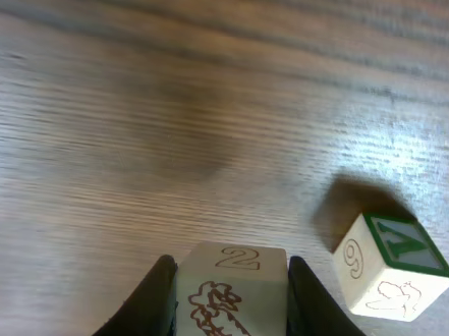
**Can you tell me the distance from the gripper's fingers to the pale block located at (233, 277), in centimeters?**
1.7

